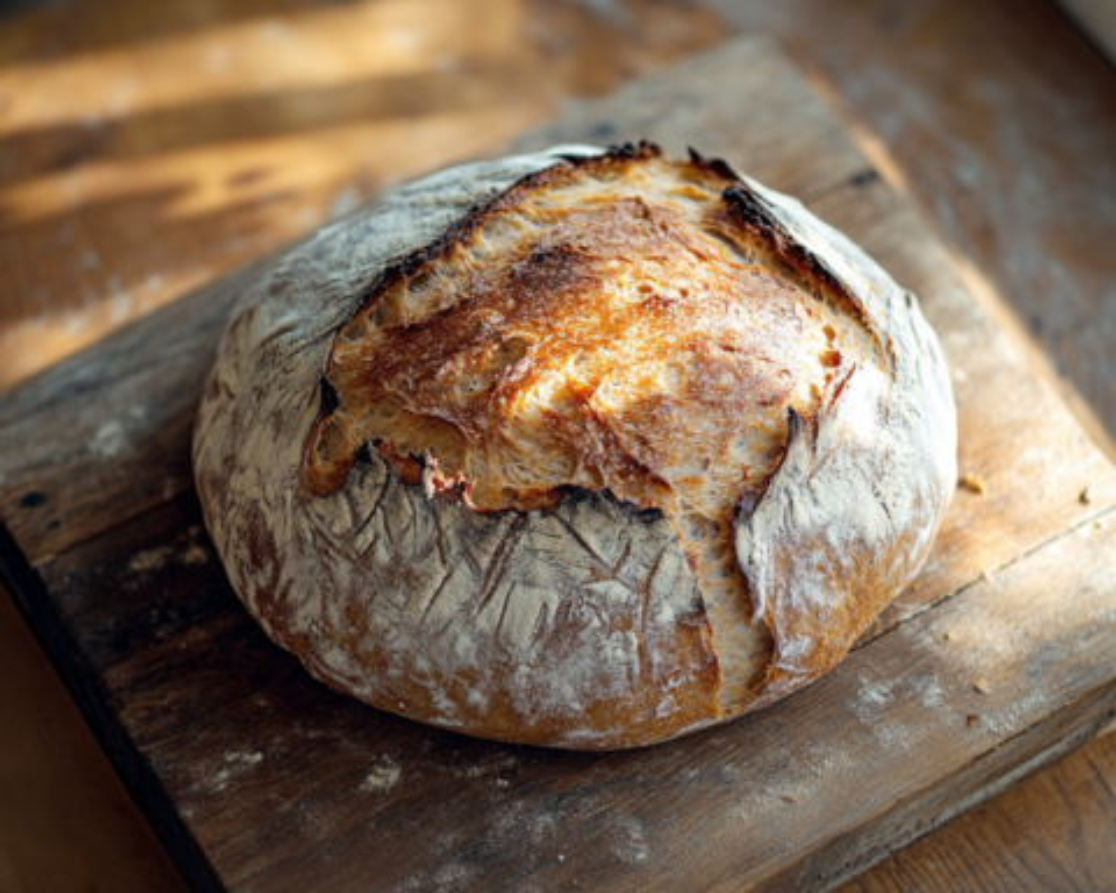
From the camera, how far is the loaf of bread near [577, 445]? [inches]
~20.2in
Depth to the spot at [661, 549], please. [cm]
~51.0cm
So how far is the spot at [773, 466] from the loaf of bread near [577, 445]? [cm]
~6.1cm
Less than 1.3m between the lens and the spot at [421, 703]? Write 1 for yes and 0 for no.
1
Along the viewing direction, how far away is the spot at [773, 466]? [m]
~0.521m
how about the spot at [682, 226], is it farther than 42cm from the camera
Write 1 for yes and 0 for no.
1
